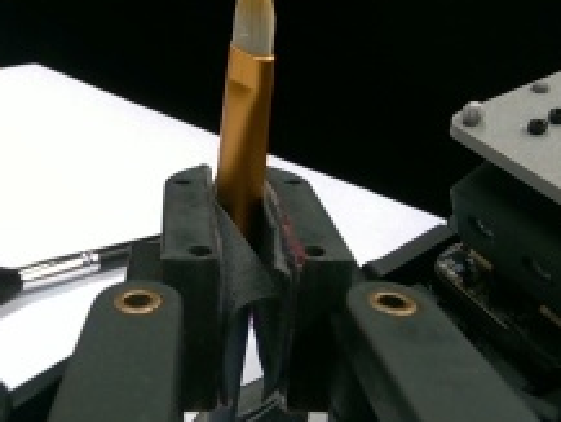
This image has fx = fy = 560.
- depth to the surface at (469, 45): 105 cm
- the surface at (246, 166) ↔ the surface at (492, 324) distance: 10 cm
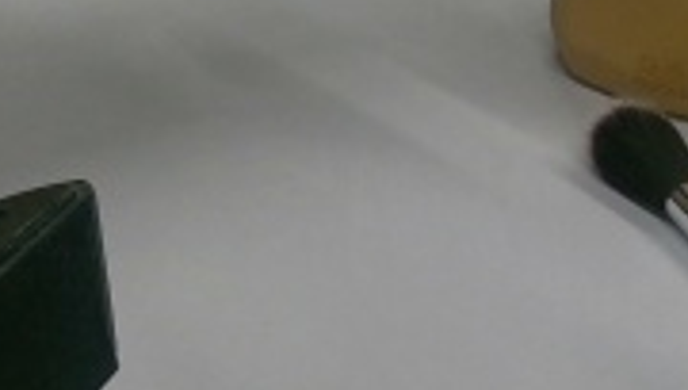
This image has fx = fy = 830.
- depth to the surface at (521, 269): 20 cm
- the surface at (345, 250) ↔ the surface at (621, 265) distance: 7 cm
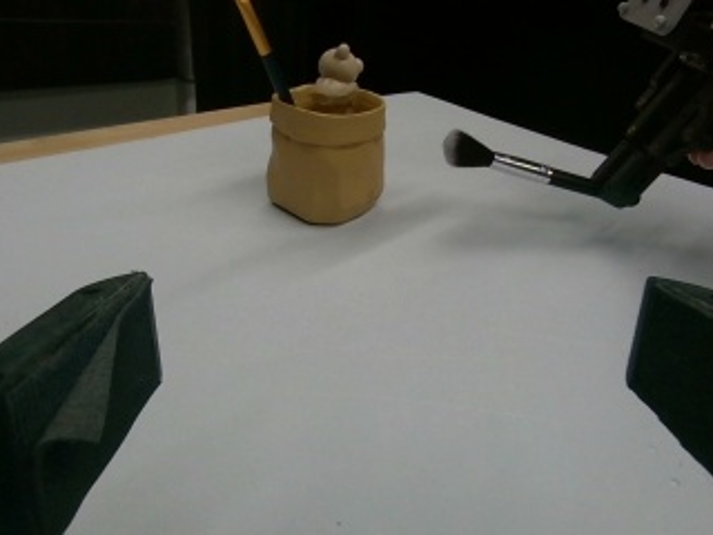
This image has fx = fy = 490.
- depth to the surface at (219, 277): 27 cm
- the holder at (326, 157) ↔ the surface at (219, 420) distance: 17 cm
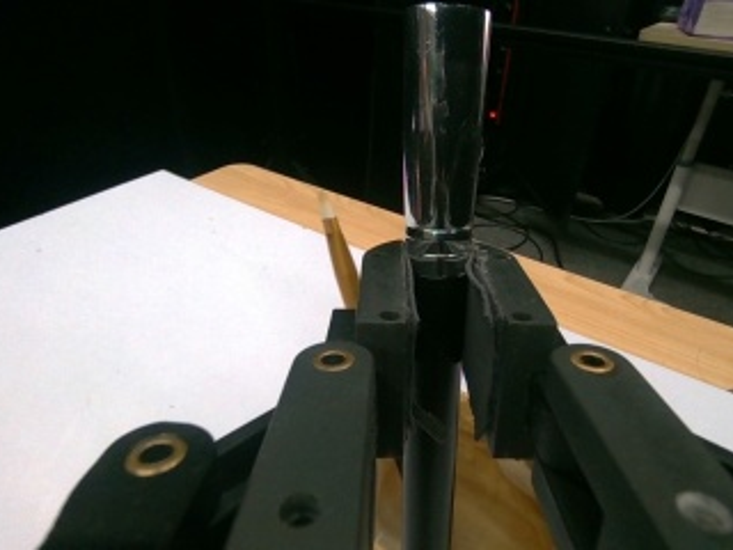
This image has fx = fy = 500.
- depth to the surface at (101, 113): 107 cm
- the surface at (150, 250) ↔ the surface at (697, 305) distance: 157 cm
